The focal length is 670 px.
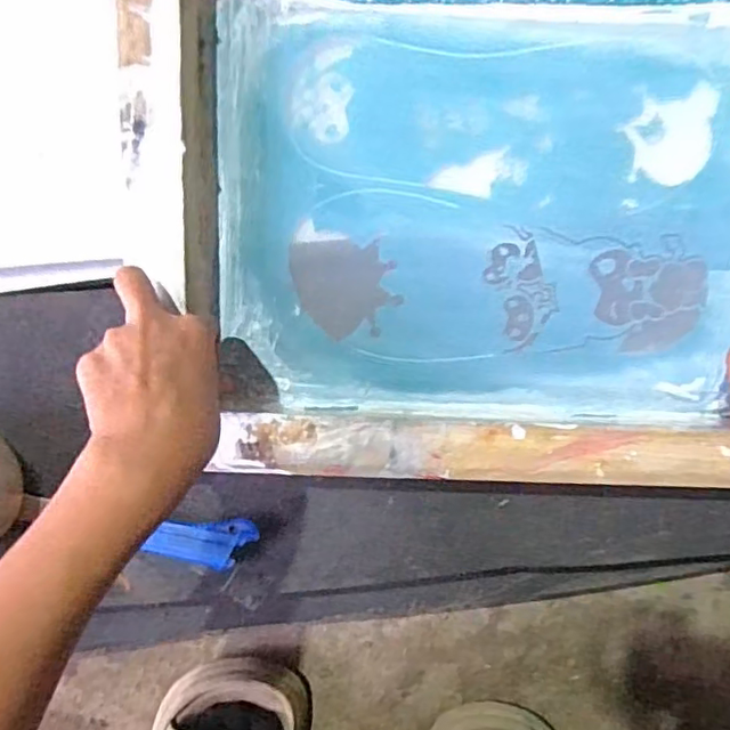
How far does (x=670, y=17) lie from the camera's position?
41.7cm

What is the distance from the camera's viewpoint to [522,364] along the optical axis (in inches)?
16.50

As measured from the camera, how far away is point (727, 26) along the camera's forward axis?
0.42 metres

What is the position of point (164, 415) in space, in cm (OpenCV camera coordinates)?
(-9.1, 2.6, 30.7)

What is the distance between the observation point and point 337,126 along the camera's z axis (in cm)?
42.6

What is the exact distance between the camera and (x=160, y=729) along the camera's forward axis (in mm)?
445

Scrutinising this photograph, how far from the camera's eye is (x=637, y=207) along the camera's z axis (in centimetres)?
41.6

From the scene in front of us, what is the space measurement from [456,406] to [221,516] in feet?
0.54

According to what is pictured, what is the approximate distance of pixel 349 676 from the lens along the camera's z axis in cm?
47.7

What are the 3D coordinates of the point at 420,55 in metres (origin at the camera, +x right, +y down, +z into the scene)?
(0.032, -0.173, 0.423)

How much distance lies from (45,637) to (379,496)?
0.22 m

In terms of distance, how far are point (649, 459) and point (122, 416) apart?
0.28 meters

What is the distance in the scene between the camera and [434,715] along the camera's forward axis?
1.558 feet

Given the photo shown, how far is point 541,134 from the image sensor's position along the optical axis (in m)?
0.42

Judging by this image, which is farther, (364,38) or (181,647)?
(181,647)

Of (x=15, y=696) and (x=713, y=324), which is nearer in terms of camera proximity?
(x=15, y=696)

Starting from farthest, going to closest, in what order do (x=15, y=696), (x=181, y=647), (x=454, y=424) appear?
(x=181, y=647), (x=454, y=424), (x=15, y=696)

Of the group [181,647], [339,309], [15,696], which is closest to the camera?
[15,696]

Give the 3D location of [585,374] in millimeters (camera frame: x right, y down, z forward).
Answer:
(136, 10, 417)

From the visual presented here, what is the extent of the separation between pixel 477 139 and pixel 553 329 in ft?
0.39

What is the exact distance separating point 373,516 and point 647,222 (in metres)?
0.24

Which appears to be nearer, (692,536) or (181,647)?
(692,536)

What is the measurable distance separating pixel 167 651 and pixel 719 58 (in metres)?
0.52
